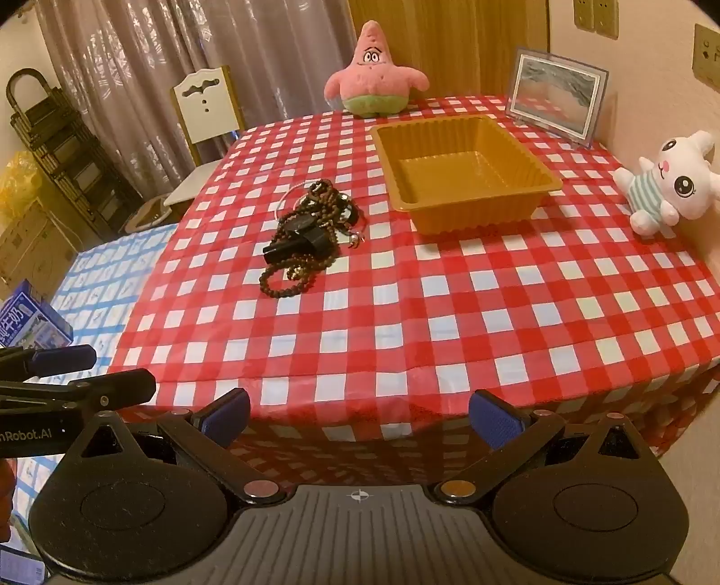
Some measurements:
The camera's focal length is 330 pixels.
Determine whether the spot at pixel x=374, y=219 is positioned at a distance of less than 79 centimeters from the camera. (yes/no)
yes
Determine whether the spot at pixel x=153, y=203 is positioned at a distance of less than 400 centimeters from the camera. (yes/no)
yes
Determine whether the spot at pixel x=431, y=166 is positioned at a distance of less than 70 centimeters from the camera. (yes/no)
yes
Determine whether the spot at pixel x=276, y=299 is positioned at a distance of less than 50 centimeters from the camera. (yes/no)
yes
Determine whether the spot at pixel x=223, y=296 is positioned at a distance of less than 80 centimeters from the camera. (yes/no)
yes
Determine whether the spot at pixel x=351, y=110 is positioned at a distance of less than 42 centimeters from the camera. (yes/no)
no
